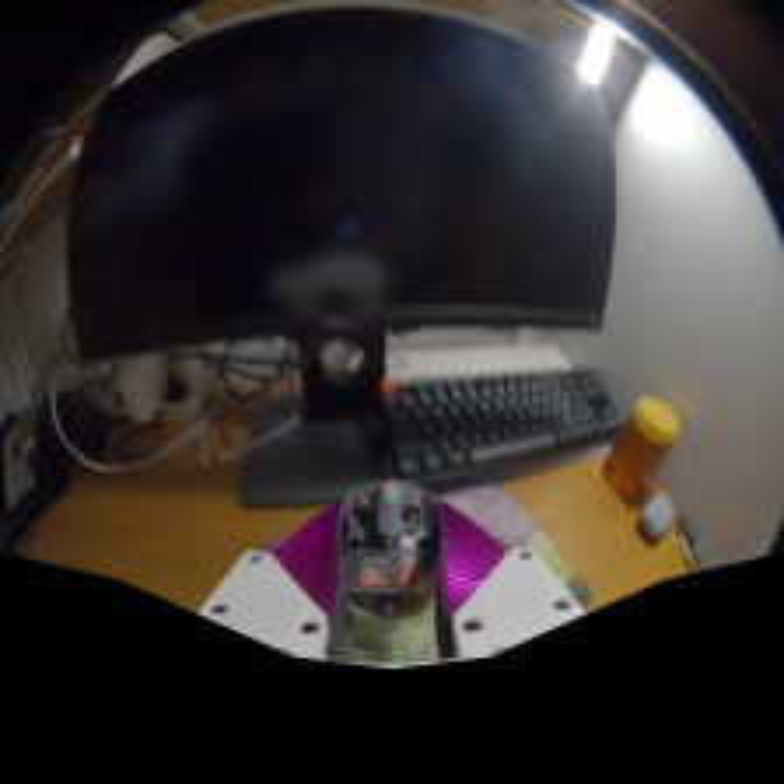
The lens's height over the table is 273mm.
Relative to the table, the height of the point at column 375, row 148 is 318mm.
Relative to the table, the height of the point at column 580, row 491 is 0mm.
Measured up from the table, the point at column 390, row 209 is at 271mm.
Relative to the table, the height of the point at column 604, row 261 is 260mm.
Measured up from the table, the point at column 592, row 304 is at 210mm.
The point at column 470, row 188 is 294mm above the table.
